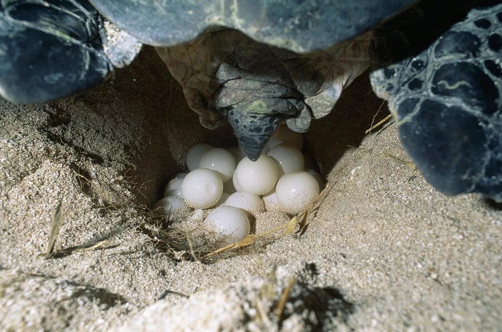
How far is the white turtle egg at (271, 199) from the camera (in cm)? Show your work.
Edge pixels: (271, 190), (275, 210)
Actual size: about 2.2 cm
Size in pixels = sqrt((275 - 271)^2 + (210 - 190)^2) = 20 px
Focal length: about 370 px
Distance = focal length * actual size / size in pixels = 370 * 2.2 / 20 = 40.7 cm
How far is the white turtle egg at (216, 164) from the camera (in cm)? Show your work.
Edge pixels: (203, 154), (234, 172)
Actual size: about 4.0 cm
Size in pixels = sqrt((234 - 203)^2 + (172 - 154)^2) = 36 px
Distance = focal length * actual size / size in pixels = 370 * 4.0 / 36 = 41.1 cm
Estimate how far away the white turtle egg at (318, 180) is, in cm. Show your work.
Edge pixels: (309, 169), (323, 189)
Actual size: about 2.7 cm
Size in pixels = sqrt((323 - 309)^2 + (189 - 169)^2) = 24 px
Distance = focal length * actual size / size in pixels = 370 * 2.7 / 24 = 41.6 cm
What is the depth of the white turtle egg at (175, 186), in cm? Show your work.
Edge pixels: (180, 173), (175, 196)
Actual size: about 2.7 cm
Size in pixels = sqrt((180 - 175)^2 + (196 - 173)^2) = 24 px
Distance = focal length * actual size / size in pixels = 370 * 2.7 / 24 = 41.6 cm
